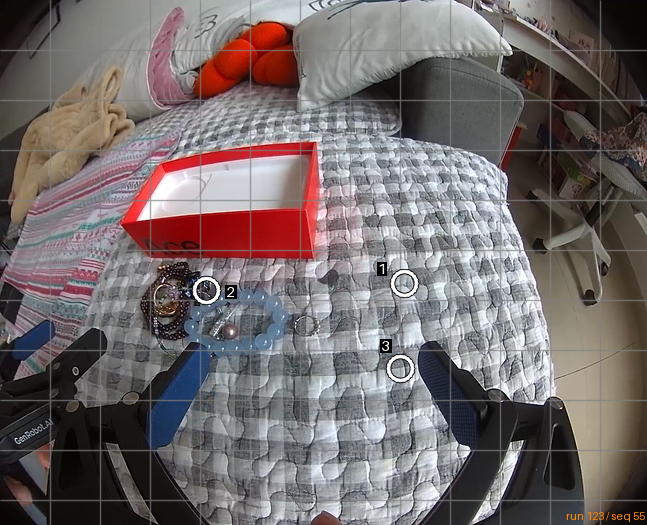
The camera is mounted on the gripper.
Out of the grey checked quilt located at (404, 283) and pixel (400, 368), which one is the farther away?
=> the grey checked quilt located at (404, 283)
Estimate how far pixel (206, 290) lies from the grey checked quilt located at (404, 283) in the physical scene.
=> 0.162 m
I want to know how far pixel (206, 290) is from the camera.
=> 0.194 m
